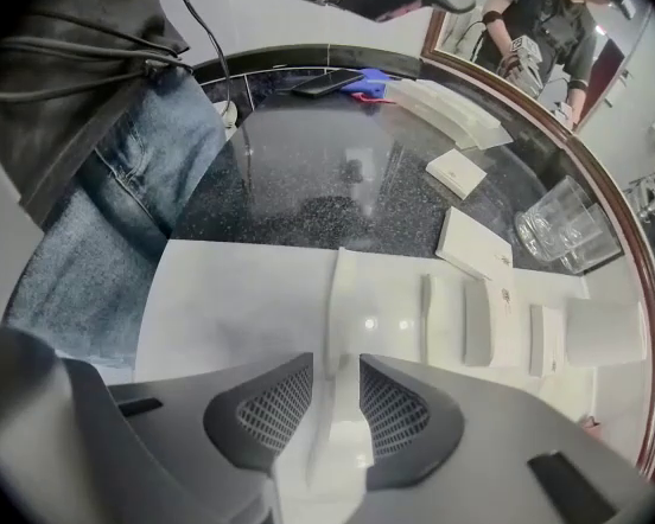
i need the depth for the small white packet at [475, 247] Approx. 13.7 centimeters.
How far is the spot at [194, 261] from me, looking through this camera? Approx. 14.7 centimeters.
Along the viewing direction, how far away is the toothbrush at [339, 312]? Approx. 13.0 centimeters.
